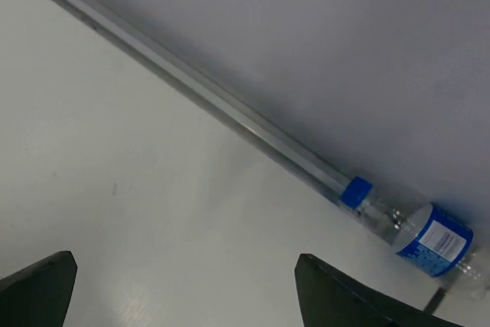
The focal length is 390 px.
Q: On which side of the blue cap at pixel (360, 188), right or left as the camera sees it, should a brace go so it doesn't tip when the gripper pulls it sideways?
A: left
Q: Moving the blue cap at pixel (360, 188) away from the photo's centre by pulling: which side is the puller on, right or left?
A: right
